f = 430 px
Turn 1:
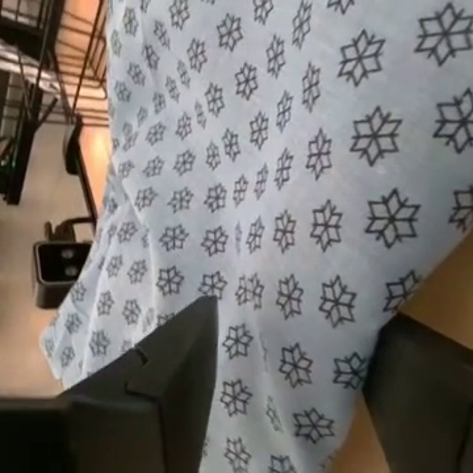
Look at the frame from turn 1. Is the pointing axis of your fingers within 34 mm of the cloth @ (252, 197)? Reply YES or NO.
YES
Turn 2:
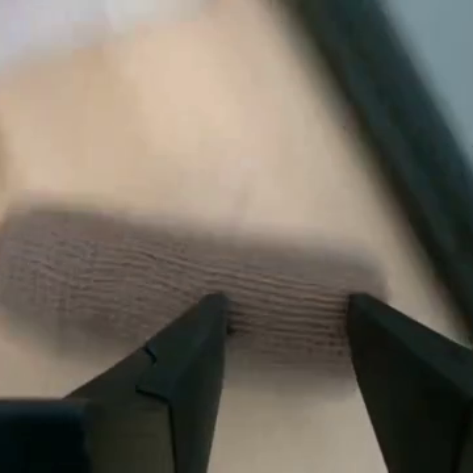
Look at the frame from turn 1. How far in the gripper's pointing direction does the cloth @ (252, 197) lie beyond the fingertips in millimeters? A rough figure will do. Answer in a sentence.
Moving straight along its axis, the tool tip reaches the level of the cloth @ (252, 197) after 25 mm.
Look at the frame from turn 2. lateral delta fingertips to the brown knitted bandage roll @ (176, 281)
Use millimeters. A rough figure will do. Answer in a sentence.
To be in line with the brown knitted bandage roll @ (176, 281), the fingertips should slide 28 mm to the left.
